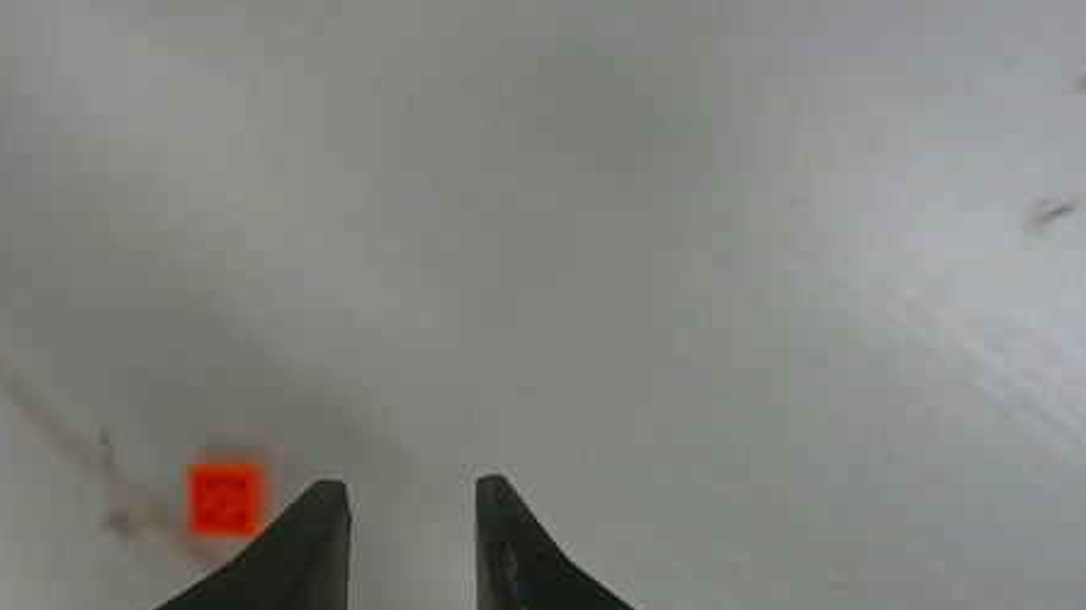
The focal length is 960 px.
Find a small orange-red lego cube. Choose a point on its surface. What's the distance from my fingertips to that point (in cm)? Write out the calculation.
Where the fingertips would meet: at (411, 498), depth ~ 14.9 cm
Small orange-red lego cube: at (227, 499), depth ~ 22.5 cm
Ahead = object depth - fingertip depth = 22.5 - 14.9 = 7.6 cm
Right of the fingertips ~ -4.6 cm
Down from the fingertips ~ 1.0 cm
Total distance = sqrt(ahead**2 + right**2 + down**2) = sqrt(7.6**2 + (-4.6)**2 + 1.0**2) = 8.9 cm
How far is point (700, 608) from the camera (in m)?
0.210
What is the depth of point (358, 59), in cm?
21.6
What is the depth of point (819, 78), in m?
0.201
